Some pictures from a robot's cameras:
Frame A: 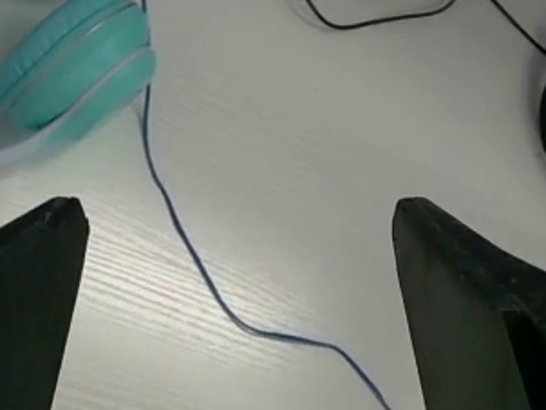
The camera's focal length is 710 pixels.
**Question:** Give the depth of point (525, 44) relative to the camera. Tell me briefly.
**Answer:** About 25.8 inches from the camera.

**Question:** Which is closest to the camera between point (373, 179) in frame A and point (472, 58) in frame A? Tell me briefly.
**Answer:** That's point (373, 179) in frame A.

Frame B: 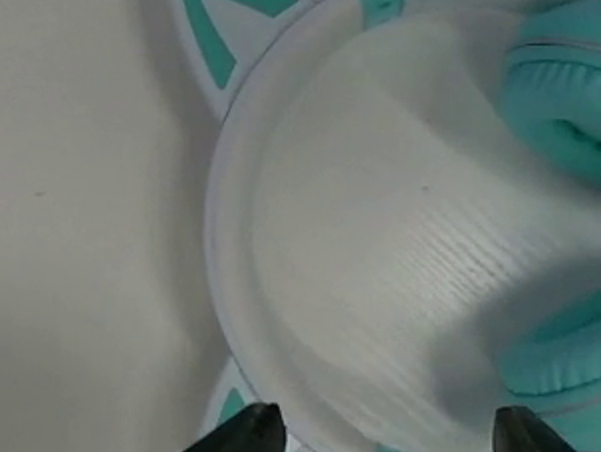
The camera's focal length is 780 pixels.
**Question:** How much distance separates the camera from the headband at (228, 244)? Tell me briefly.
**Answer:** That's 9.7 inches.

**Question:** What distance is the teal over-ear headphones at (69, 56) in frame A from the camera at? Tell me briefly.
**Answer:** That's 12.8 inches.

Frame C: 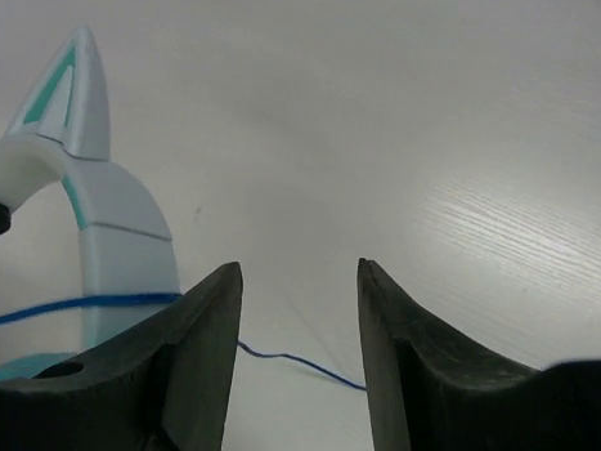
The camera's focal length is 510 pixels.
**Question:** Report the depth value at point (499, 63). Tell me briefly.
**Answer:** Roughly 15.2 inches.

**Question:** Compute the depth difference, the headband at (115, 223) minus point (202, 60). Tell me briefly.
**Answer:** Around -11.4 inches, I think.

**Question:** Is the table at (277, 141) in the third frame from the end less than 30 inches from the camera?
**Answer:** Yes.

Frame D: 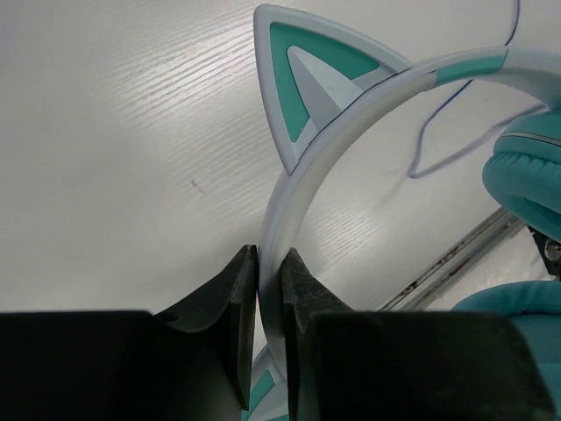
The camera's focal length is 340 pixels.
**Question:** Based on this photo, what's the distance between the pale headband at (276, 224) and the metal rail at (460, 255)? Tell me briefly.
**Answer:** Estimated: 12.4 inches.

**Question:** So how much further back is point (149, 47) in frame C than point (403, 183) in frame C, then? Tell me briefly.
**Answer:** The gap is 2.4 inches.

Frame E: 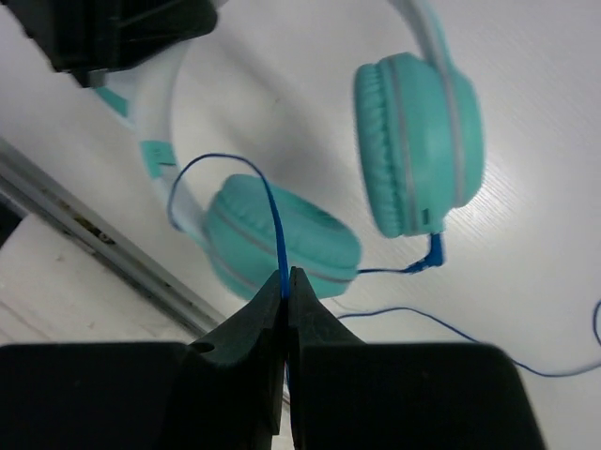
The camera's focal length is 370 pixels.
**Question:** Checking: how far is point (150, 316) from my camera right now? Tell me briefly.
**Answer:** Close to 13.8 inches.

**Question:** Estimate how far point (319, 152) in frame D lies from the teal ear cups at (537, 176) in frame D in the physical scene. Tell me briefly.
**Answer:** Estimated: 3.3 inches.

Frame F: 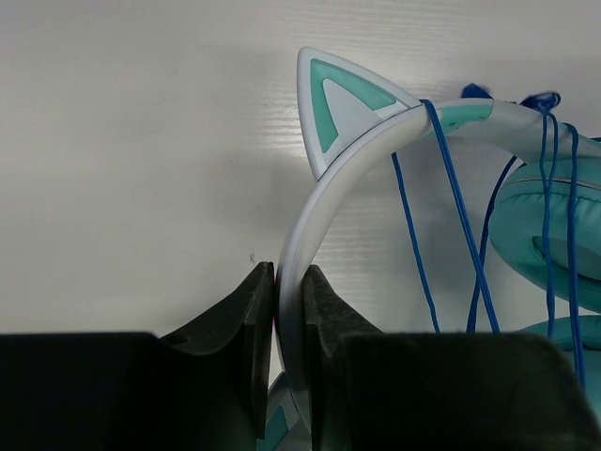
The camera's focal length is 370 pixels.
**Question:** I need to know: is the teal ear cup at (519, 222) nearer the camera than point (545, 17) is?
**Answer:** Yes.

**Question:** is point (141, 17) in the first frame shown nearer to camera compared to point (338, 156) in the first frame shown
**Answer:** Yes.

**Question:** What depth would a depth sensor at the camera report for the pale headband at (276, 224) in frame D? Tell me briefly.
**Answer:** It's roughly 4.6 inches from the lens.

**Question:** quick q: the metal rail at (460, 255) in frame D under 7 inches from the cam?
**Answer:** No.

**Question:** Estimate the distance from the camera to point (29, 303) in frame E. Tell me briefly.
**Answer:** Around 13.7 inches.

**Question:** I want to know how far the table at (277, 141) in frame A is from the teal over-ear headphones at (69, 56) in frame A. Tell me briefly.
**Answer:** I'd say 7.0 inches.

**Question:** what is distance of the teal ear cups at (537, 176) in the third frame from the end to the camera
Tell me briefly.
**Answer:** Around 4.9 inches.

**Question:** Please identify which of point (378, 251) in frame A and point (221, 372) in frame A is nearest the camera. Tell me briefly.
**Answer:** Point (221, 372) in frame A is in front.

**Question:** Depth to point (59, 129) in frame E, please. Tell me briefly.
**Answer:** I'd say 13.1 inches.

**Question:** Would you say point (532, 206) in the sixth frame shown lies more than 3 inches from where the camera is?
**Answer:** Yes.

